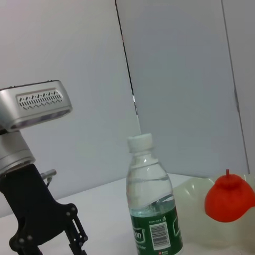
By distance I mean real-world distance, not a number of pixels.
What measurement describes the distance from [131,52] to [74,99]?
22.7 centimetres

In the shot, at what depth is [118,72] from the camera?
99.5cm

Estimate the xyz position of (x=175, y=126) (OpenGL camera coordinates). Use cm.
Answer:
(13.0, 0.2, -87.6)

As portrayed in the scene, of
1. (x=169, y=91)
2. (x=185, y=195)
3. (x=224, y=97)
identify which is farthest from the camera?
(x=169, y=91)

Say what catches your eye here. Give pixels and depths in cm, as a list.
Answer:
- bottle (151, 202): 38.4 cm

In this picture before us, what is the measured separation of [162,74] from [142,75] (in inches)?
3.92

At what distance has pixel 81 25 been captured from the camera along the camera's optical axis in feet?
3.10

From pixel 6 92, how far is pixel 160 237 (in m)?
0.24

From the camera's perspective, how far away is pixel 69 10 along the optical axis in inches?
36.72

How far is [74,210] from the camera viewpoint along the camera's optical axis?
1.266ft

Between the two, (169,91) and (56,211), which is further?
(169,91)

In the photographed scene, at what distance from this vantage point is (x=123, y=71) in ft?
3.30

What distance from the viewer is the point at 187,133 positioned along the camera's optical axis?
83.8 centimetres

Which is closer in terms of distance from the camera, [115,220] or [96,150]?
[115,220]

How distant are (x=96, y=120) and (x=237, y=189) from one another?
545 mm

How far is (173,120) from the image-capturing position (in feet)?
2.87

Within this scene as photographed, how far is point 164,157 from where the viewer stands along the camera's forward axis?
0.94 metres

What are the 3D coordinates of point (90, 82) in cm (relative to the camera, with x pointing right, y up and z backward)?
(-10.8, 13.2, -95.3)
